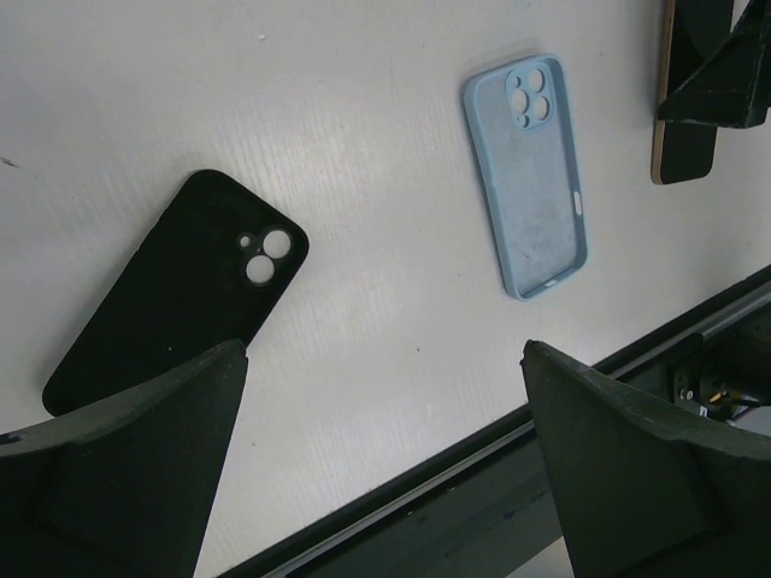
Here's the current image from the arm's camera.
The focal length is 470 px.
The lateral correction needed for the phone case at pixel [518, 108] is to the right.
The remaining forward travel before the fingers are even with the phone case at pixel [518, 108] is 23.0 centimetres.
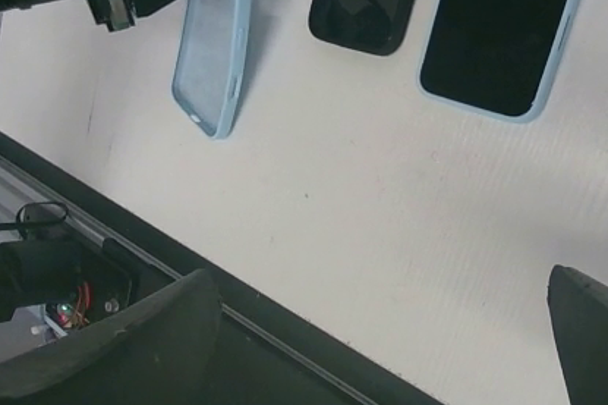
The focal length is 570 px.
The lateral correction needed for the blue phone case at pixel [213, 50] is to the left.
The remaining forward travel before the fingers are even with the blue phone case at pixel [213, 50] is 31.0 centimetres.
